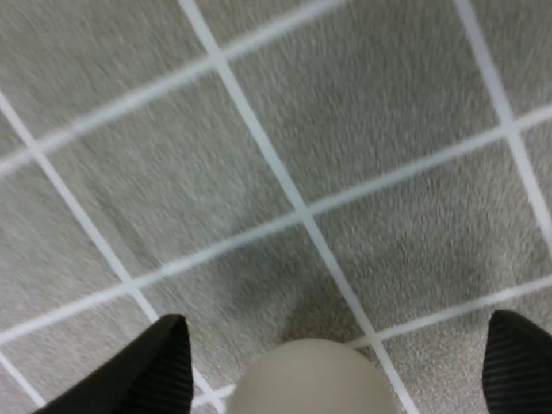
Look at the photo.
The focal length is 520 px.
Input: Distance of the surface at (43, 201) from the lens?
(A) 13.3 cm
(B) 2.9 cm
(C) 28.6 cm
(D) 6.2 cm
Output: (A)
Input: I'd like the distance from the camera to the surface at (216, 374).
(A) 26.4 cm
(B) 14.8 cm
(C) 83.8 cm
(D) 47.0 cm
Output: (B)
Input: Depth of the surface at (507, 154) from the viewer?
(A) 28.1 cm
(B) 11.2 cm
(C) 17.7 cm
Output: (B)
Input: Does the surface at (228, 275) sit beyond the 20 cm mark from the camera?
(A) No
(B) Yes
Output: (A)
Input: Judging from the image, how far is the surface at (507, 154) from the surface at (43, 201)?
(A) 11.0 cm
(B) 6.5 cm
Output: (A)
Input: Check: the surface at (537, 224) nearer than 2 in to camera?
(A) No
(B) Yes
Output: (A)
